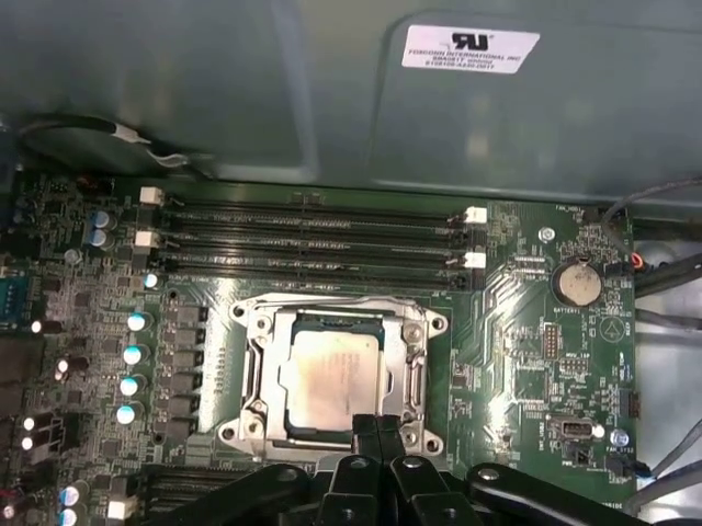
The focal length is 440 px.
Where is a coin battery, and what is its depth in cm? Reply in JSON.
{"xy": [573, 281], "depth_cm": 20.4}
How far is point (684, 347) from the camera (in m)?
0.221
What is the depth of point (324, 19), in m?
0.097
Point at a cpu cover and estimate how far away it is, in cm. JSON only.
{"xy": [260, 374], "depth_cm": 19.8}
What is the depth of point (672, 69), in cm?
10.8
